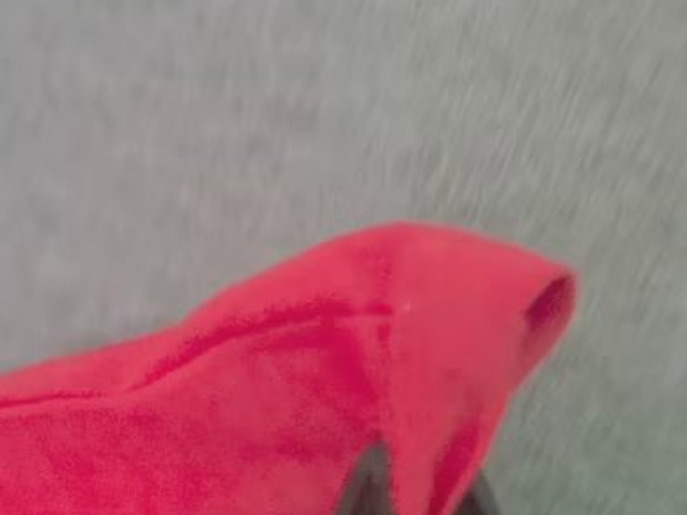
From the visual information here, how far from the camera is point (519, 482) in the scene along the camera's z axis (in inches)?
5.40

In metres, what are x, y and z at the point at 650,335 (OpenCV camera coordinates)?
(0.051, 0.013, 0.142)

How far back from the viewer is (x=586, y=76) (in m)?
0.160

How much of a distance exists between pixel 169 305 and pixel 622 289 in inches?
3.05

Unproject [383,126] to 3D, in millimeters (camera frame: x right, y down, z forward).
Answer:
(7, -23, 160)

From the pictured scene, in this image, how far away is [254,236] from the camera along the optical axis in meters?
0.156

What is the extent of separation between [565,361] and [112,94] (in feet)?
0.316

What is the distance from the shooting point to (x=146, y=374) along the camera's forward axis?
0.141m

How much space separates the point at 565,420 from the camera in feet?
0.457

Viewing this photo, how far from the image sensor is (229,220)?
0.158 meters

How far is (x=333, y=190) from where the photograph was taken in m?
0.157

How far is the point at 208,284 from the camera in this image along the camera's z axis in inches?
6.06

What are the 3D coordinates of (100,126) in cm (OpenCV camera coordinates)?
(-4.5, -2.4, 16.7)

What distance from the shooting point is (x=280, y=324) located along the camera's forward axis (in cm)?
13.5

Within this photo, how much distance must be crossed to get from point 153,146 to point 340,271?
2.01 inches

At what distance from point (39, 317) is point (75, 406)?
2.2 cm
